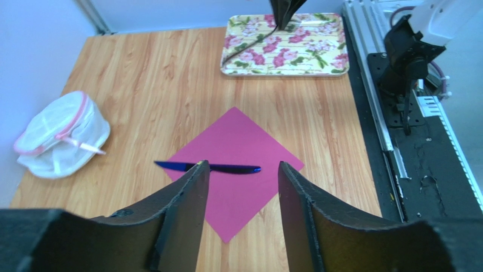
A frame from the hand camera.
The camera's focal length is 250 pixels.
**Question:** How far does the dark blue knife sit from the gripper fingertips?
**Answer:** 32.0 cm.

